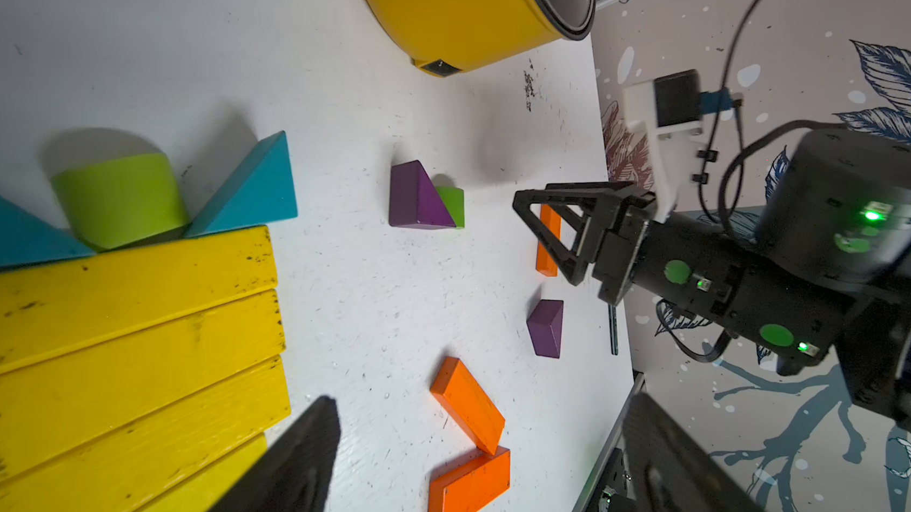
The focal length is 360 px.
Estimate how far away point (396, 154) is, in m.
0.271
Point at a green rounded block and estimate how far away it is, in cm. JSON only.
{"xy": [121, 200], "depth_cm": 13.7}
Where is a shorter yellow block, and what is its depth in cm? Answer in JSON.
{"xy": [175, 511], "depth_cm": 14.2}
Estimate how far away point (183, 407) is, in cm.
14.7
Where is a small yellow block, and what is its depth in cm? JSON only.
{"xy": [74, 495], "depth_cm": 12.3}
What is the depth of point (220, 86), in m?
0.183
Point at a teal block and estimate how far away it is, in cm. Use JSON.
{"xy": [254, 200], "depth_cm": 16.3}
